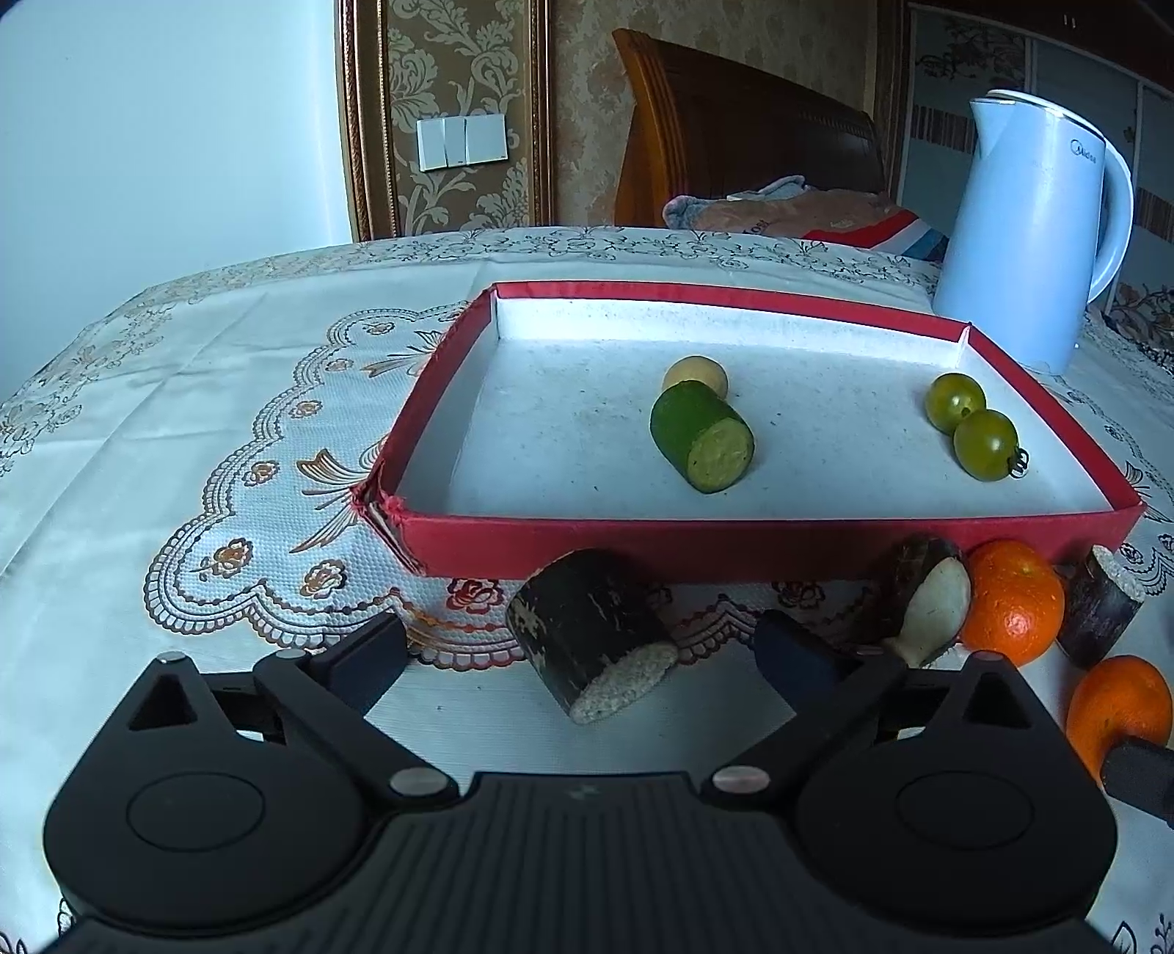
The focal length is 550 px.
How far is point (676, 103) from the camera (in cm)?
99.2
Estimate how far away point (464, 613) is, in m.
0.163
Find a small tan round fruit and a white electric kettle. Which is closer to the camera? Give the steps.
Small tan round fruit: at (687, 365), depth ≈ 23.7 cm
White electric kettle: at (1025, 266), depth ≈ 30.5 cm
Depths: 23.7 < 30.5
Answer: small tan round fruit
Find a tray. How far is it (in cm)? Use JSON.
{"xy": [519, 455], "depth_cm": 22.4}
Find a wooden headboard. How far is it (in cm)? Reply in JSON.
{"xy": [719, 127], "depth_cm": 112.0}
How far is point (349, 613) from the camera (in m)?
0.159
